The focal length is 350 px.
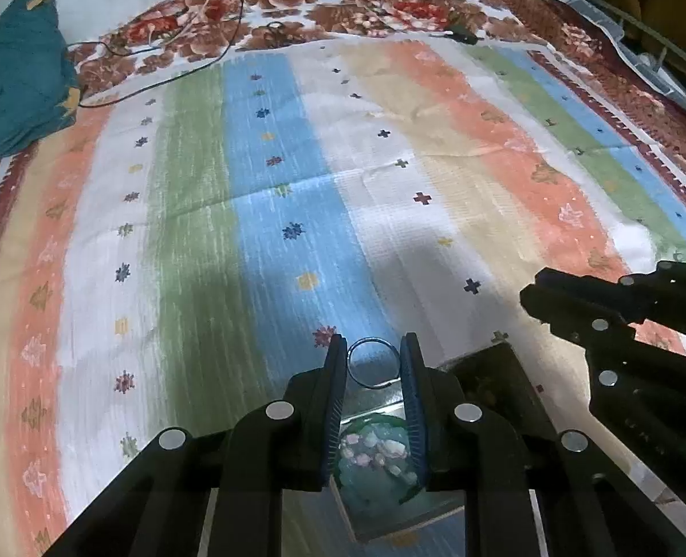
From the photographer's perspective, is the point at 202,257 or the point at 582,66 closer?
the point at 202,257

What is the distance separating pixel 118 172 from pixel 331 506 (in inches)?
18.22

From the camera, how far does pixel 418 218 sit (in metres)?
0.355

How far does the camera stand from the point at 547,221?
0.362m

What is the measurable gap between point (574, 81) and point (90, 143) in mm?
1032

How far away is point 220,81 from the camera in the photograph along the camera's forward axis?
516 mm

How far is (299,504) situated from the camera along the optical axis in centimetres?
21.3

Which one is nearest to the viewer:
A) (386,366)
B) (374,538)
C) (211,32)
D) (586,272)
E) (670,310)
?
(670,310)

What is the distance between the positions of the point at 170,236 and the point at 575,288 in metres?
0.358

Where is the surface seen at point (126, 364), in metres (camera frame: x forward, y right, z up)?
(0.265, -0.194, -0.078)

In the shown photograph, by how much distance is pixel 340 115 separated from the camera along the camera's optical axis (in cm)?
45.5

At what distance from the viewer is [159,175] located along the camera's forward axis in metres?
0.392

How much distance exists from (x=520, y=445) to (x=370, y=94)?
53.0 centimetres

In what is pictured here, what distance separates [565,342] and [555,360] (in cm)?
2.4

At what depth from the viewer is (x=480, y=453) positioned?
63 mm

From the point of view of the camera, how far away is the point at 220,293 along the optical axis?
0.309 m

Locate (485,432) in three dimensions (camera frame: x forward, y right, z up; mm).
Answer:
(70, 31, -35)

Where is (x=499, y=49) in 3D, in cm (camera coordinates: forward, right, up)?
(64.7, 36.2, 54.4)

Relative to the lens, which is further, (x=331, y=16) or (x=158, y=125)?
(x=331, y=16)

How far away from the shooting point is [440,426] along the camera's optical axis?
0.076 m

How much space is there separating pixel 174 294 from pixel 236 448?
0.277 m

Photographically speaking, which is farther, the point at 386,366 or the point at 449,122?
the point at 449,122

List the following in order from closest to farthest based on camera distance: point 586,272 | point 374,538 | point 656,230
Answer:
point 374,538 < point 586,272 < point 656,230
